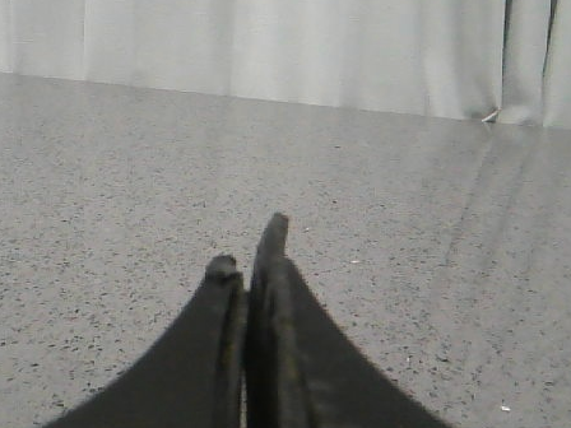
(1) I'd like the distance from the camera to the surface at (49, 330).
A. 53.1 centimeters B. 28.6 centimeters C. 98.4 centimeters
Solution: B
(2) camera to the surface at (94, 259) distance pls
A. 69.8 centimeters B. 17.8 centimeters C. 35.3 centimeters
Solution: C
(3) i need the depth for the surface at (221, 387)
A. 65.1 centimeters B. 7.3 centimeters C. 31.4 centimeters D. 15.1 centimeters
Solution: B
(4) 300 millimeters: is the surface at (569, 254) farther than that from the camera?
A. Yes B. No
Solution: A
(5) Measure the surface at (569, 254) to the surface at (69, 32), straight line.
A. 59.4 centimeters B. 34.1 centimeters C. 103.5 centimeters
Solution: A
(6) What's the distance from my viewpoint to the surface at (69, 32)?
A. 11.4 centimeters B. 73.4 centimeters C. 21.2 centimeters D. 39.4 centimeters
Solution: B
